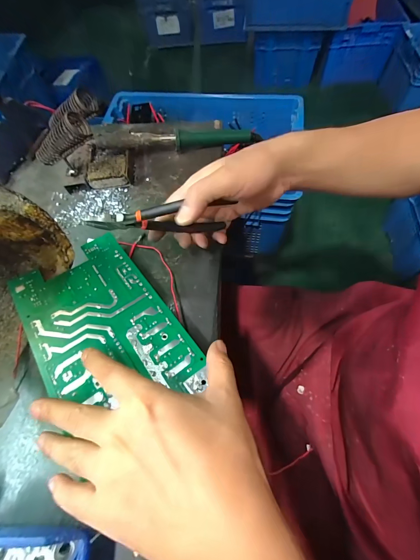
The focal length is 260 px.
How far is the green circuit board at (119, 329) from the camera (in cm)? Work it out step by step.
Edges: (109, 232), (189, 394)
Actual span ~ 18.8 cm
Span in the image = sqrt((189 - 109)**2 + (394 - 232)**2) = 181 px
Depth = focal length * actual span / span in the image = 260 * 18.8 / 181 = 27.0 cm
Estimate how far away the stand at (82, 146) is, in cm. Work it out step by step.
Edges: (55, 109), (131, 183)
Actual span ~ 15.8 cm
Span in the image = sqrt((131 - 55)**2 + (183 - 109)**2) = 106 px
Depth = focal length * actual span / span in the image = 260 * 15.8 / 106 = 38.8 cm
